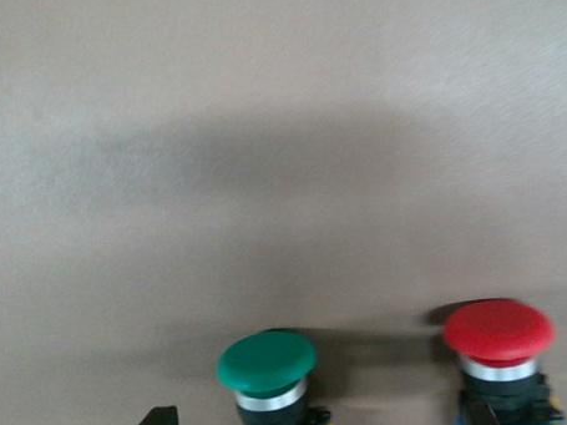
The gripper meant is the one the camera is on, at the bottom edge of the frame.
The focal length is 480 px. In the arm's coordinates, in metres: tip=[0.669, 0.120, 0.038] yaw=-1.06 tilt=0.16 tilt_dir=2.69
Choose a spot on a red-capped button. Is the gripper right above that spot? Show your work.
Red-capped button: at (497, 333)
Spot straight below the gripper: (340, 357)
Gap right in the image: about 0.060 m
Gap up in the image: about 0.024 m
Image right, in the arm's axes = (cos(yaw), sin(yaw)) = (cos(-1.06), sin(-1.06)) = (0.489, -0.872)
Image up, in the arm's axes = (-sin(yaw), cos(yaw)) = (0.872, 0.489)
Move = gap right * image right + gap up * image up = 0.060 * (0.489, -0.872) + 0.024 * (0.872, 0.489) = (0.050, -0.041) m
New position = tip + move = (0.669, 0.120) + (0.050, -0.041) = (0.719, 0.079) m
Length of the move = sqrt(0.050^2 + (-0.041)^2) = 0.065 m
Lined up (within 0.02 m)? 0.065 >= 0.02, so no
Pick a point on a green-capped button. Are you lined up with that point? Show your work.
Green-capped button: at (268, 363)
Spot straight below the gripper: (340, 357)
Gap right in the image: about -0.024 m
Gap up in the image: about 0.008 m
Image right, in the arm's axes = (cos(yaw), sin(yaw)) = (cos(-1.06), sin(-1.06)) = (0.489, -0.872)
Image up, in the arm's axes = (-sin(yaw), cos(yaw)) = (0.872, 0.489)
Move = gap right * image right + gap up * image up = -0.024 * (0.489, -0.872) + 0.008 * (0.872, 0.489) = (-0.005, 0.025) m
New position = tip + move = (0.669, 0.120) + (-0.005, 0.025) = (0.664, 0.145) m
Length of the move = sqrt((-0.005)^2 + 0.025^2) = 0.025 m
Lined up (within 0.02 m)? 0.025 >= 0.02, so no
